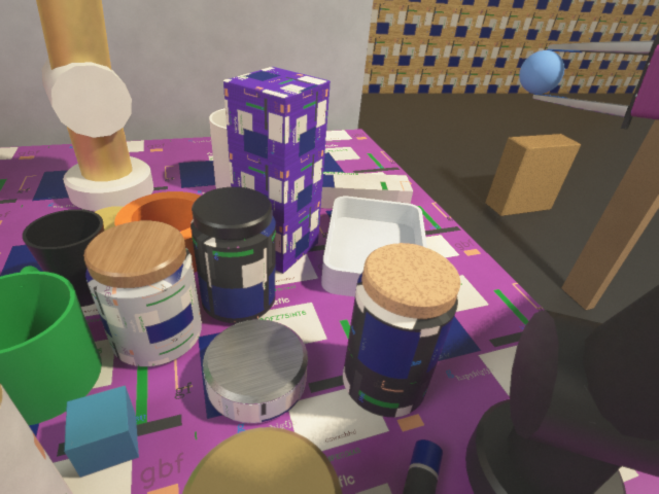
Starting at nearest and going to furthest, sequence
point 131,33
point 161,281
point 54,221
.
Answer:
1. point 161,281
2. point 54,221
3. point 131,33

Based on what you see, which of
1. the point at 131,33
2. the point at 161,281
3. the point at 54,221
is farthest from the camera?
the point at 131,33

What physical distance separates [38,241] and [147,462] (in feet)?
0.77

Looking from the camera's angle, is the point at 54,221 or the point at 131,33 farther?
the point at 131,33

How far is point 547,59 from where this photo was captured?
21.86 inches

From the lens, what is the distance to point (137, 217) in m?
0.48

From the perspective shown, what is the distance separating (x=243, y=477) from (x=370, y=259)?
159 millimetres

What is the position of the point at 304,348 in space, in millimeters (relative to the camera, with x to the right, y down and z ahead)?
(-21, 86, 350)

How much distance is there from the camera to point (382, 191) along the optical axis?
586 millimetres

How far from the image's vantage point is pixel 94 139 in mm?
508

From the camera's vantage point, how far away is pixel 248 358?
33.5 centimetres

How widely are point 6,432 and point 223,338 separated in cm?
16.9

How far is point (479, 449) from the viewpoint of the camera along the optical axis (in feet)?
0.96

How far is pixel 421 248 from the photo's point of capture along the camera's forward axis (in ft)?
1.02

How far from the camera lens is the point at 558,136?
6.502 ft

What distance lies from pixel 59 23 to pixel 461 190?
205.2cm

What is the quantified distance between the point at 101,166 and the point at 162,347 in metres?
0.30

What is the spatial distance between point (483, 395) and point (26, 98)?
0.81m

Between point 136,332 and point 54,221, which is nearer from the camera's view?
point 136,332

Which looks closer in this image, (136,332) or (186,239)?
(136,332)

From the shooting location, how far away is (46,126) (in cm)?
71.7

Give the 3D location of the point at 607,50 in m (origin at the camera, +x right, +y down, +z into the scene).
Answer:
(0.348, -0.246, 0.518)

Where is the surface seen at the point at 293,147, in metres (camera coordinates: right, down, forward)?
(-0.034, -0.095, 0.396)
